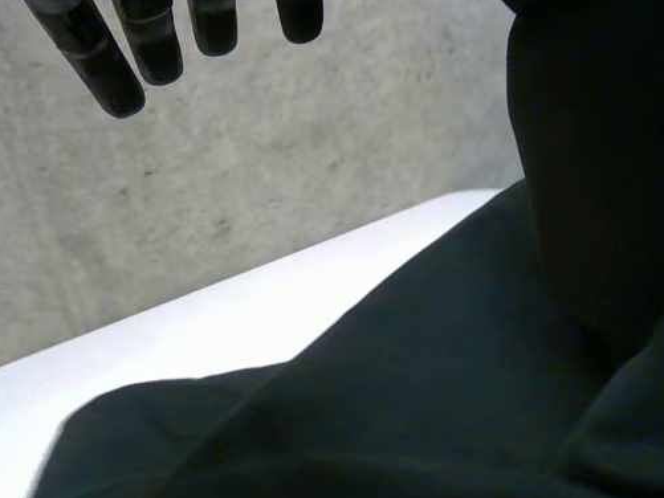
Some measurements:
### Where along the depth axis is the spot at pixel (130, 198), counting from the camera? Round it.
65 cm

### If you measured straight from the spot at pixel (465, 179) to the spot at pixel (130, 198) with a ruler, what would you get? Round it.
61 cm

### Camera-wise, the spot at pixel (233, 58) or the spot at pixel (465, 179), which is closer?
The spot at pixel (233, 58)

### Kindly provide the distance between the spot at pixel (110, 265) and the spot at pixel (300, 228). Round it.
28 cm

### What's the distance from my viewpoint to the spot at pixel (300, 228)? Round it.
79 cm

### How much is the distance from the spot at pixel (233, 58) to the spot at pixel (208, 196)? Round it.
19 cm

